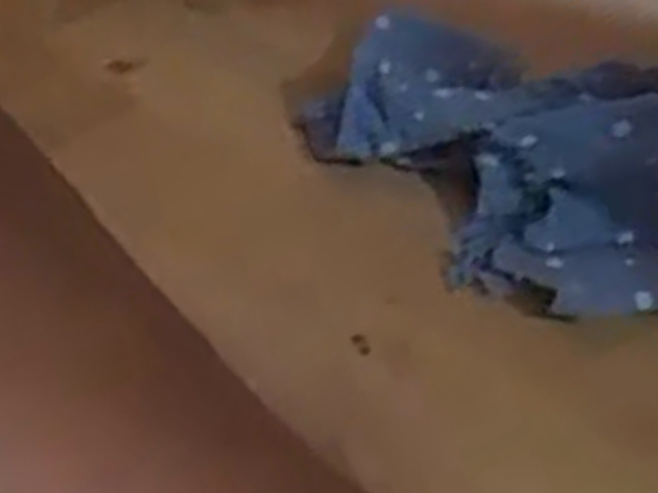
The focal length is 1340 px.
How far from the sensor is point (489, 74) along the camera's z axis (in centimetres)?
54.7

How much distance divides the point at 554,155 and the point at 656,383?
95 millimetres

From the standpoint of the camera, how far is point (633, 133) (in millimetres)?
484

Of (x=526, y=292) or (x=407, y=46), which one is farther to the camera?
(x=407, y=46)

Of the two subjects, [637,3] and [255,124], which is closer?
[255,124]

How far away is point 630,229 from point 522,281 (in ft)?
0.151

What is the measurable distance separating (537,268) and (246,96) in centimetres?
16.3

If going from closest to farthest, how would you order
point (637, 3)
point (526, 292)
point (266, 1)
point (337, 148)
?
1. point (526, 292)
2. point (337, 148)
3. point (266, 1)
4. point (637, 3)

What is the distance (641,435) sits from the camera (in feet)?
1.391

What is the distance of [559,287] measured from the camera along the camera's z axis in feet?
1.536

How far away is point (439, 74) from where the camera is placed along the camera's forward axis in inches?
21.98

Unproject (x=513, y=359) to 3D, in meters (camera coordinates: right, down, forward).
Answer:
(0.062, 0.038, 0.454)

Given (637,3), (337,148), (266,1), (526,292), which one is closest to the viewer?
(526,292)

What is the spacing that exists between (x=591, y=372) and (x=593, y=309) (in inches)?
1.16

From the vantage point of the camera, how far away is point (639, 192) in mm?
486

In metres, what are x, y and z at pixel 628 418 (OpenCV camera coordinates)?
(0.095, 0.054, 0.428)

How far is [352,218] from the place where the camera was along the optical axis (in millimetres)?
518

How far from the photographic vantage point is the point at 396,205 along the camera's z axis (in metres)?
0.513

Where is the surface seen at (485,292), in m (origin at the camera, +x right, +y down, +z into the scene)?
(0.055, 0.016, 0.478)

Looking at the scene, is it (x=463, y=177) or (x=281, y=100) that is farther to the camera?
(x=281, y=100)

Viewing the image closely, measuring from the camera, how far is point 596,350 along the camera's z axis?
0.445 meters

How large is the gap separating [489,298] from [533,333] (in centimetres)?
2.3

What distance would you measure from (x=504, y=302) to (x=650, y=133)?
8.3 cm
